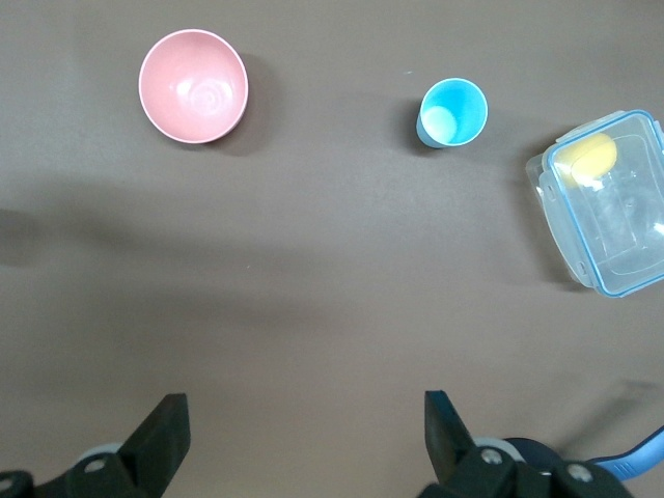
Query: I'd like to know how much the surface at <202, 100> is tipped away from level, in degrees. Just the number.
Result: 7
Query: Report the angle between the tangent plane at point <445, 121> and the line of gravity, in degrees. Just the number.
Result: 88
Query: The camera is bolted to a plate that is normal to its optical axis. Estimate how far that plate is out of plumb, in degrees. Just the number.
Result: 84
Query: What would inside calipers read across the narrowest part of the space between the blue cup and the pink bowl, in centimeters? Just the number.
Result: 21
